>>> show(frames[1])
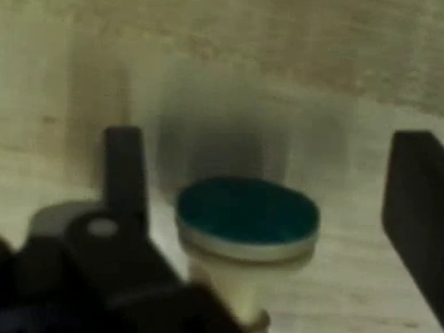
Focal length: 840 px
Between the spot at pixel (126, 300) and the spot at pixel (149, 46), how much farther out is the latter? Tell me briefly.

6.7 cm behind.

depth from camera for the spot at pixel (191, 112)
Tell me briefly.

It's roughly 17.4 cm from the lens.

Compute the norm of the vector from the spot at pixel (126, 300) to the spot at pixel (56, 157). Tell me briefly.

It's about 7.5 cm.

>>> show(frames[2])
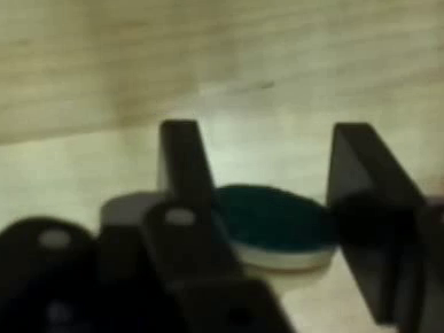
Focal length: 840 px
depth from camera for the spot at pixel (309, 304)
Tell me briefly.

24.1 cm or so.

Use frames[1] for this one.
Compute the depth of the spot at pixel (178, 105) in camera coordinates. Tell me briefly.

It's 17.3 cm away.

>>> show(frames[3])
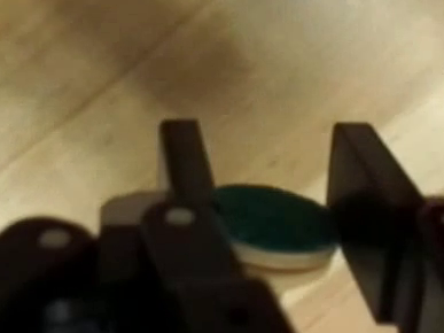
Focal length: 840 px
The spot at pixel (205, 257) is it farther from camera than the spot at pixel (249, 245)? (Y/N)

N.

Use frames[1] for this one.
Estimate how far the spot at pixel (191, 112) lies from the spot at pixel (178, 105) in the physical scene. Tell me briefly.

They're about 0.3 cm apart.

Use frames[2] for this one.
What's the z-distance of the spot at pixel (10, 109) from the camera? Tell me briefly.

It's about 20.0 cm away.

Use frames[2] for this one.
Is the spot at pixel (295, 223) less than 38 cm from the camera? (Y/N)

Y.

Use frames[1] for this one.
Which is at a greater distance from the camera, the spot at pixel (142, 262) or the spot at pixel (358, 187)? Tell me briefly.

The spot at pixel (358, 187).

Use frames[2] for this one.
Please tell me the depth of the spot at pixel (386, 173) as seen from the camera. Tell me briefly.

That's 15.0 cm.

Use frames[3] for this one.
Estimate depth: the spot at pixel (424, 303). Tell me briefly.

It's about 13.2 cm away.

